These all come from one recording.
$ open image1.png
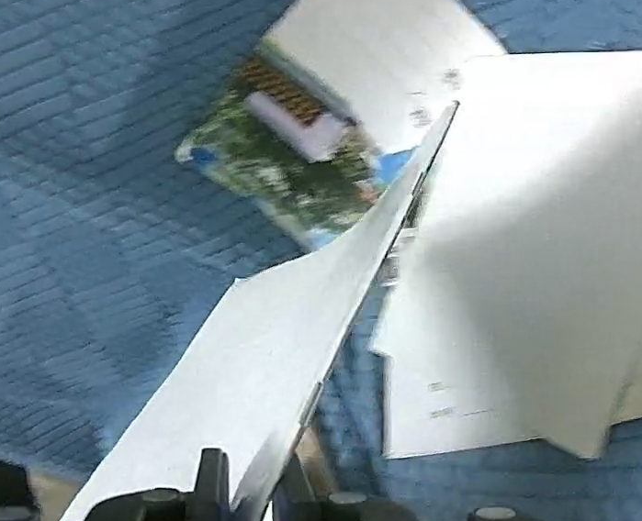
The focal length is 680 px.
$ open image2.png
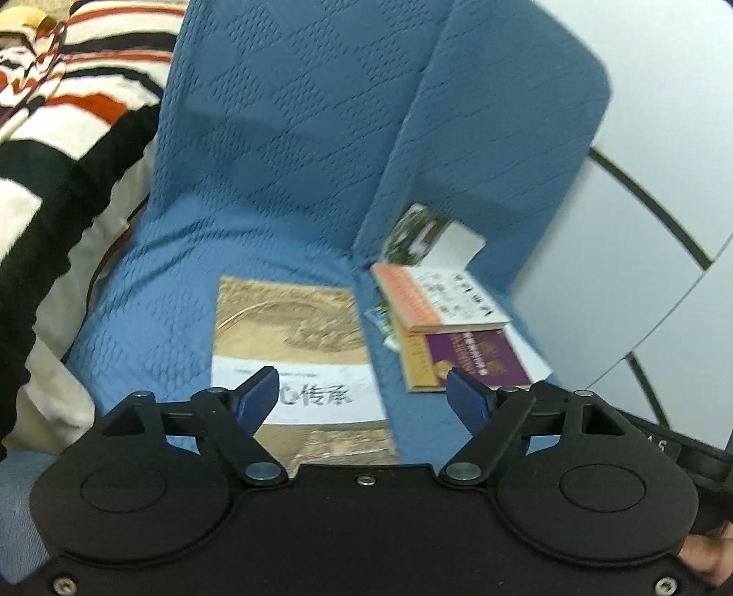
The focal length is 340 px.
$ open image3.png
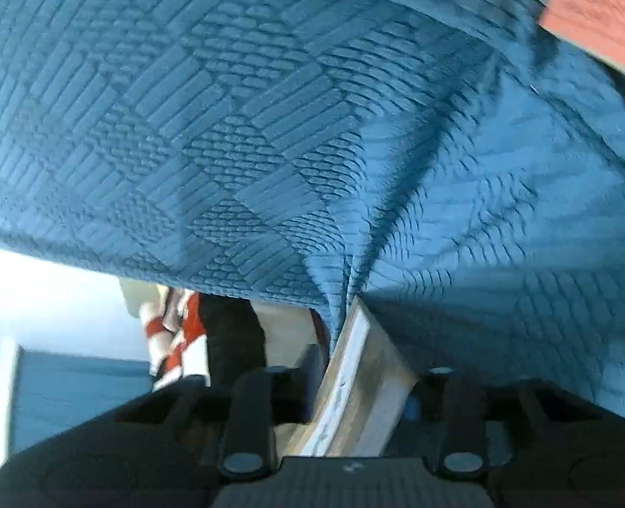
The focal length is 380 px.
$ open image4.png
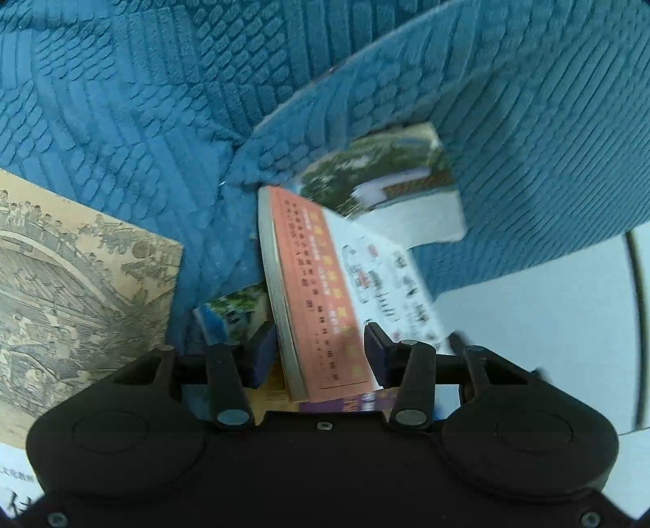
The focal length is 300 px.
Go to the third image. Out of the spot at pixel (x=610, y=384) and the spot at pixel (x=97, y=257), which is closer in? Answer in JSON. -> {"result": "spot at pixel (x=610, y=384)"}
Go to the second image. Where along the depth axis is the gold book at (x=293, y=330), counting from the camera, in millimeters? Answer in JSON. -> {"result_mm": 424}
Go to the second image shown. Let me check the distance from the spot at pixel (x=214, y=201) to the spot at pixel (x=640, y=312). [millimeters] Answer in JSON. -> {"result_mm": 797}
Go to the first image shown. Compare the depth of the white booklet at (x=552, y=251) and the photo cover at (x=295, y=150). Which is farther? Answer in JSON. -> {"result": "photo cover"}
